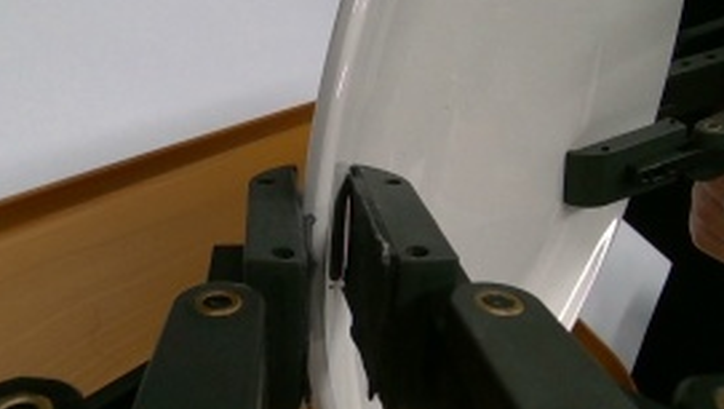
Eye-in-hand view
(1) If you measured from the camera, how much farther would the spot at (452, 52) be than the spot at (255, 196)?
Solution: Around 0.042 m
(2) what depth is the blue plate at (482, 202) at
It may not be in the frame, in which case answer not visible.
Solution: not visible
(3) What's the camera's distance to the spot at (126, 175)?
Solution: Around 0.252 m
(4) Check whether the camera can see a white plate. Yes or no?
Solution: Yes
